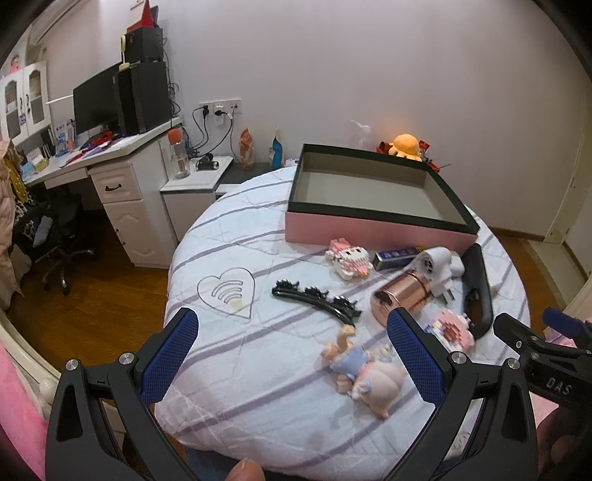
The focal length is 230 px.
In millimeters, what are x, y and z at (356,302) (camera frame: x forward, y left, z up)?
(226, -68, -61)

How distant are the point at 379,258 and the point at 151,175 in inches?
41.75

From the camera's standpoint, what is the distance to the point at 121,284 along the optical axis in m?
1.08

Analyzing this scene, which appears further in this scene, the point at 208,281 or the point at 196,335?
the point at 208,281

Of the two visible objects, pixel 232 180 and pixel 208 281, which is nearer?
pixel 208 281

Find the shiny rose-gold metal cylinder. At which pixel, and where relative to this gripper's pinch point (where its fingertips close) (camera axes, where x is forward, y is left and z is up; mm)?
(402, 298), offset (58, -103, -16)

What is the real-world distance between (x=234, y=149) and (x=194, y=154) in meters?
0.26

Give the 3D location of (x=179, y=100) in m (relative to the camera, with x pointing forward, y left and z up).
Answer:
(1.027, 0.653, 0.843)

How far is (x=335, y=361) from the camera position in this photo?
16.4 cm

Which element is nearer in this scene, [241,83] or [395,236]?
[395,236]

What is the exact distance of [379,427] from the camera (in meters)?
0.13

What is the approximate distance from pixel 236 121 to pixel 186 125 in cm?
31.9

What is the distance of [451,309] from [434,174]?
0.30 m

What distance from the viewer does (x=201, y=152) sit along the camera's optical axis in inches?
48.93

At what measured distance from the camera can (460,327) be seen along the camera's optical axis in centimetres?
17.4

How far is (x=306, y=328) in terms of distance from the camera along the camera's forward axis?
0.679 feet

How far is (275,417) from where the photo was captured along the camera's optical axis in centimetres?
14.2

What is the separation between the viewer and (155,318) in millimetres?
957
